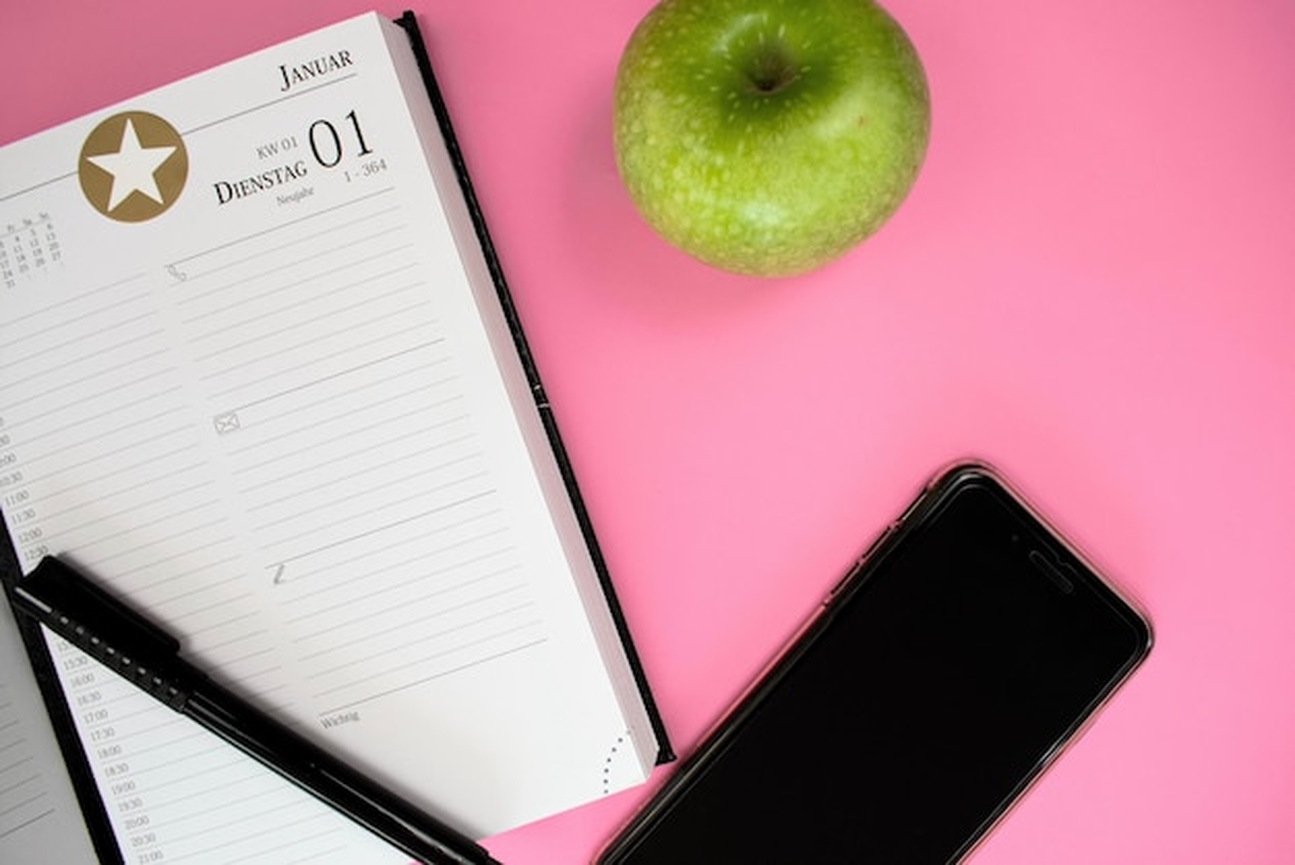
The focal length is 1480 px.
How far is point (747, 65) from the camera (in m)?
0.348
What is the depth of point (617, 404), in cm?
40.1
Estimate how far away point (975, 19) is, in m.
0.398
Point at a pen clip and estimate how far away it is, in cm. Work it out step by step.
Location: (104, 630)
Edge pixels: (25, 576), (191, 688)
Size in pixels = sqrt((191 - 25)^2 + (688 - 576)^2) = 200 px
Real size ≈ 5.1 cm
Distance from the camera = focal length * real size / size in pixels = 1480 * 5.1 / 200 = 37.7 cm
